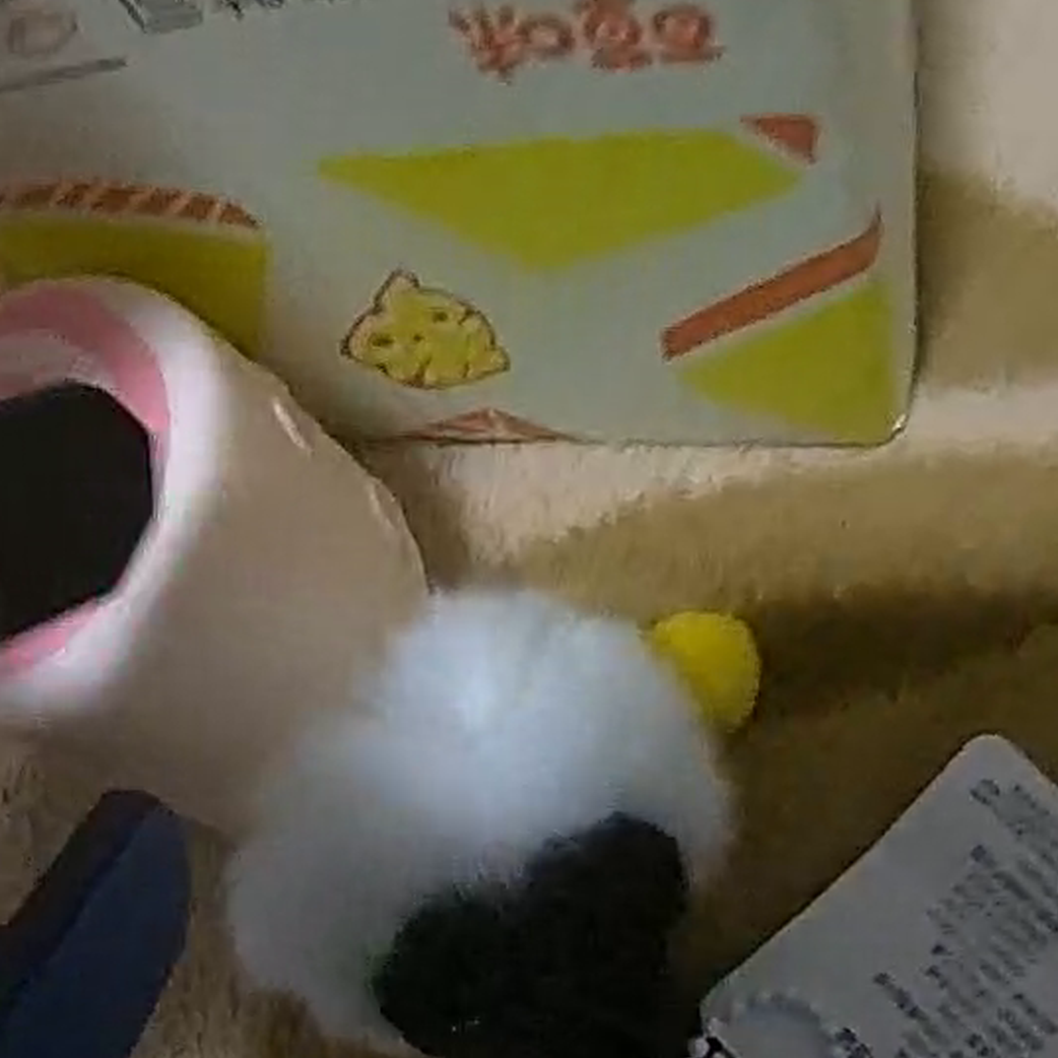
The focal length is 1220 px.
**Question:** Does the left half of the photo contain less or more of the paper tag near (923, 1021) than the right half?
**Answer:** Less.

**Question:** For someone standing behind the camera and looking the same way, is the paper tag near (923, 1021) to their right or left?
**Answer:** Right.

